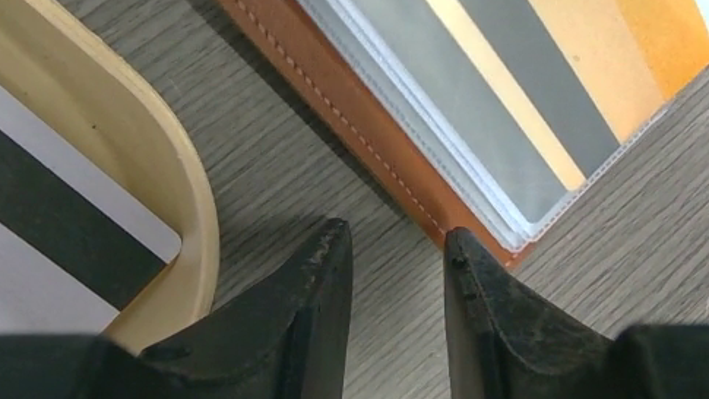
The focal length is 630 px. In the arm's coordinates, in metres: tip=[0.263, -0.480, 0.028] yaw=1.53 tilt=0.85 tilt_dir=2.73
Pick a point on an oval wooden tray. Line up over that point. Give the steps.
Oval wooden tray: at (97, 111)
Spot straight below the gripper: (383, 230)
Error right in the picture ≈ -0.061 m
Error up in the picture ≈ 0.030 m
Picture right, in the arm's axes = (cos(yaw), sin(yaw)) = (cos(1.53), sin(1.53)) = (0.041, 0.999)
Picture up, in the arm's axes = (-sin(yaw), cos(yaw)) = (-0.999, 0.041)
Move = error right × picture right + error up × picture up = -0.061 × (0.041, 0.999) + 0.030 × (-0.999, 0.041) = (-0.032, -0.060) m
Goal = tip + move = (0.263, -0.480) + (-0.032, -0.060) = (0.231, -0.540) m
Distance to move = √((-0.032)² + (-0.060)²) = 0.068 m
Lined up before moving (within 0.02 m)? 0.068 ≥ 0.02, so no
